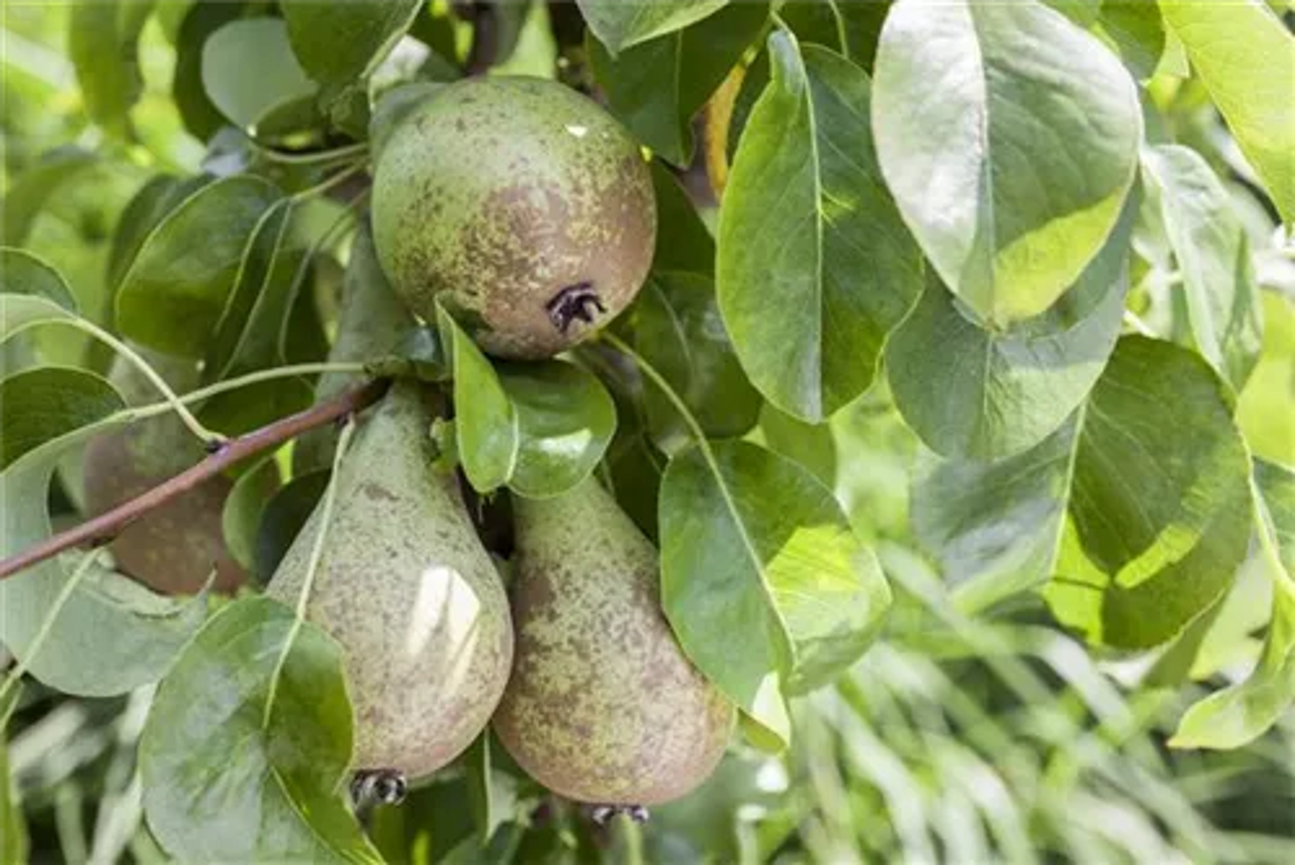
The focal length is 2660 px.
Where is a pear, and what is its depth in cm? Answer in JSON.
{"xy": [402, 596], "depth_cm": 62.5}
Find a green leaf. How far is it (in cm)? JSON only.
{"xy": [811, 239], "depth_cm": 63.1}
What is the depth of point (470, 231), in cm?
65.2
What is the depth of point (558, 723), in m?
0.656
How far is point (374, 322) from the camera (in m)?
0.744
